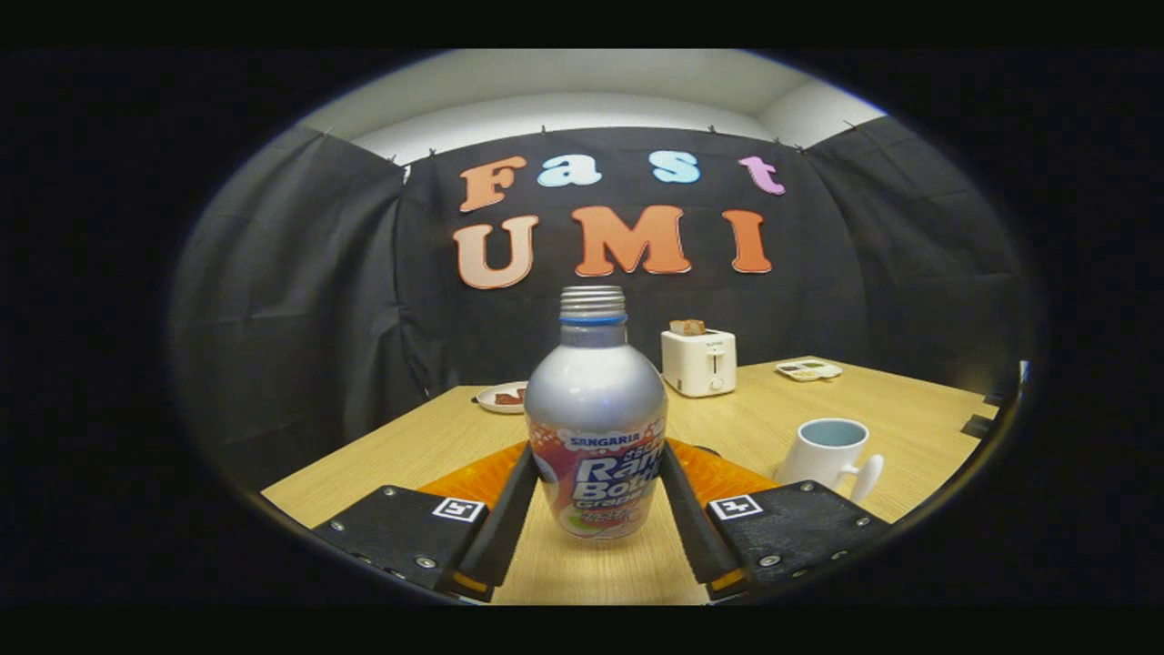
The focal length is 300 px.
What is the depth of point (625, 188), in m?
0.876
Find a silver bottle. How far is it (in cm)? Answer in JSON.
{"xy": [595, 400], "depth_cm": 10.4}
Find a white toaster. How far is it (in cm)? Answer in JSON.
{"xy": [697, 360], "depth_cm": 58.5}
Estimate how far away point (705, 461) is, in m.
0.110
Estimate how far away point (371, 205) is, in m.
0.800
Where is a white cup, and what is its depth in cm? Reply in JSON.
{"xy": [824, 459], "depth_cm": 17.8}
